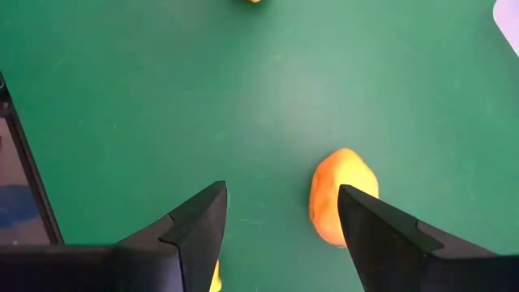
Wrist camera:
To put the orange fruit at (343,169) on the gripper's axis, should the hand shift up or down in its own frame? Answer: down
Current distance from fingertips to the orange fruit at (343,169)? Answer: 10.0cm
